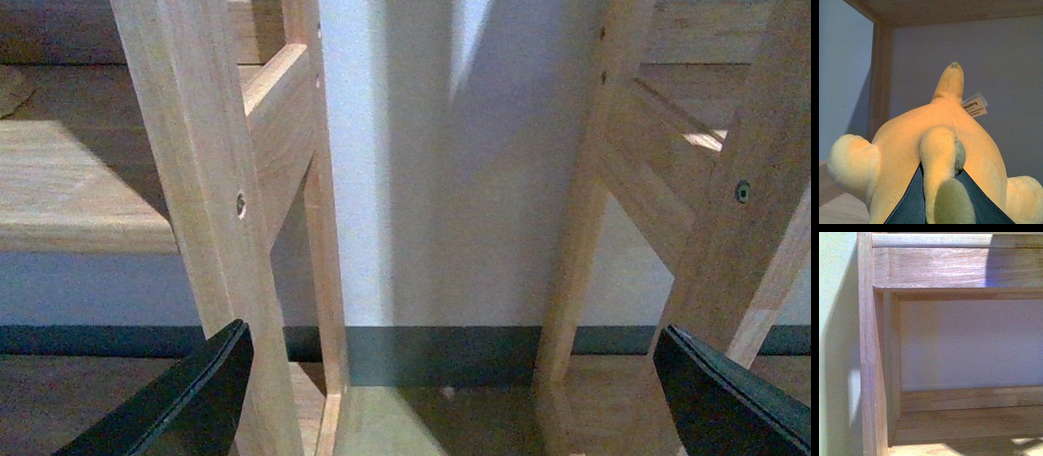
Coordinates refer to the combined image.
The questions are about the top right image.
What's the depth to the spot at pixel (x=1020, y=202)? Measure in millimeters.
141

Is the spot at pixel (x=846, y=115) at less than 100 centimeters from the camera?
yes

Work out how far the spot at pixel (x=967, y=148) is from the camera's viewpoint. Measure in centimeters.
12

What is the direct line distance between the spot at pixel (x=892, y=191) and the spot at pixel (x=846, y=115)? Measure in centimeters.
55

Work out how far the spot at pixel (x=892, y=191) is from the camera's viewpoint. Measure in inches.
4

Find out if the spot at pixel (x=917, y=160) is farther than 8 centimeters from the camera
yes

